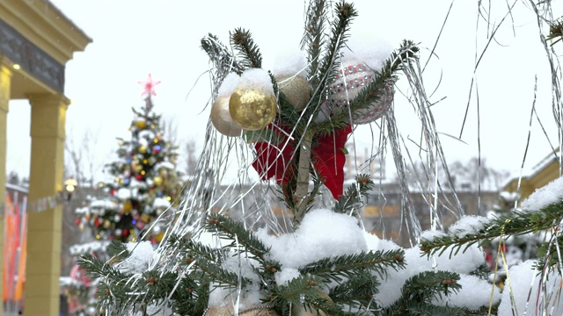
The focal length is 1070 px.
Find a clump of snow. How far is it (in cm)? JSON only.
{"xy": [317, 239], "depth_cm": 148.9}
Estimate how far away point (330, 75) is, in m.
1.632
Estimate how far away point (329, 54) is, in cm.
163.8
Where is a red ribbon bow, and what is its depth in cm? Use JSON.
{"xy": [319, 159], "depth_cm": 169.5}
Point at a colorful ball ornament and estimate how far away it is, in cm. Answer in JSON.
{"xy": [354, 88], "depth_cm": 163.4}
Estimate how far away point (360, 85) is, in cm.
163.6
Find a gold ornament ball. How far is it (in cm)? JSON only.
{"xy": [252, 109], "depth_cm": 155.8}
